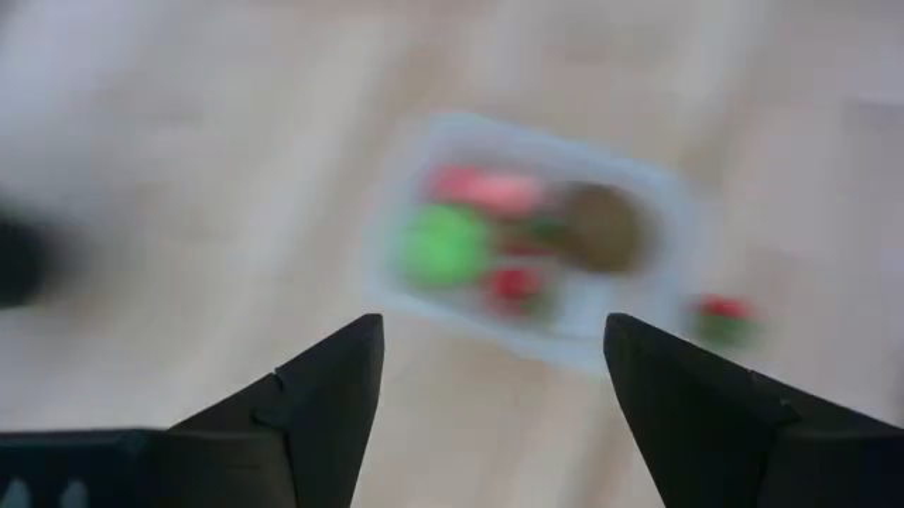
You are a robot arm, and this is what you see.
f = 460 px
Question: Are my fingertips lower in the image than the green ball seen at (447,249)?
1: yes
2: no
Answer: 1

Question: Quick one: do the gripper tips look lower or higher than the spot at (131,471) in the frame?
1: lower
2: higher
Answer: 2

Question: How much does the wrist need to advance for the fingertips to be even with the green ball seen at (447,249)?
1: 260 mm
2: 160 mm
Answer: 2

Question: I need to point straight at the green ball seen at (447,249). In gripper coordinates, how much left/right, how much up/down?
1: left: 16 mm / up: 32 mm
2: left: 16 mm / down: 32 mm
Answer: 2

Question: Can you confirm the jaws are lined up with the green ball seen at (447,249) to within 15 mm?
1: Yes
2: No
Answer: 2

